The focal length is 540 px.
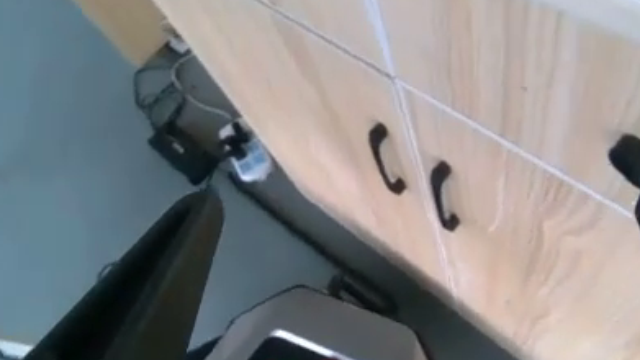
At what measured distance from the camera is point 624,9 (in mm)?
186

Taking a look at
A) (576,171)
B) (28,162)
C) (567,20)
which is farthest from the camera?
(28,162)

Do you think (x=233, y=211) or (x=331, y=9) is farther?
(x=233, y=211)

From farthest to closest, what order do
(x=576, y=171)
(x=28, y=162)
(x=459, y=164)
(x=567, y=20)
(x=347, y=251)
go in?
(x=28, y=162) → (x=347, y=251) → (x=459, y=164) → (x=576, y=171) → (x=567, y=20)

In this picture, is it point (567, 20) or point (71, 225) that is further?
point (71, 225)

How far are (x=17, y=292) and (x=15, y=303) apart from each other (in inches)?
1.04

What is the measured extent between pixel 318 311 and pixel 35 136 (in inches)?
38.66

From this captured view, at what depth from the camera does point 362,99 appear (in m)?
0.46

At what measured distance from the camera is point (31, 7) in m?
1.72

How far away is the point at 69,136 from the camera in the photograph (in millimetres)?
1472

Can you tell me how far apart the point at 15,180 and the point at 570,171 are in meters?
1.48

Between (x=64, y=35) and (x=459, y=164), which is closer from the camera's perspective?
(x=459, y=164)

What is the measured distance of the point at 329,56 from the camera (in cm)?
43.1

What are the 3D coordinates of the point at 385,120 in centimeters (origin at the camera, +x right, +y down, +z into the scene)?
(5.8, -5.1, 46.5)

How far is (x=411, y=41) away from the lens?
315 millimetres

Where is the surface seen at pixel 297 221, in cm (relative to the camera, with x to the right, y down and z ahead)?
(-4.5, 9.2, 117.7)

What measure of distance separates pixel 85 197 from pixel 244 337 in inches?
25.36

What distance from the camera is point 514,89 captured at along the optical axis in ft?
0.90

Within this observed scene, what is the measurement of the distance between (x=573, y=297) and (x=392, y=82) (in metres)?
0.29

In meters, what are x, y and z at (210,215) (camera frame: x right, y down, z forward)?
(-0.021, 0.007, 0.112)

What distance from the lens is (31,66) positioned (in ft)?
5.30

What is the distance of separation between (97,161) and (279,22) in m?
1.09

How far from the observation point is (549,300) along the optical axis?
555 millimetres
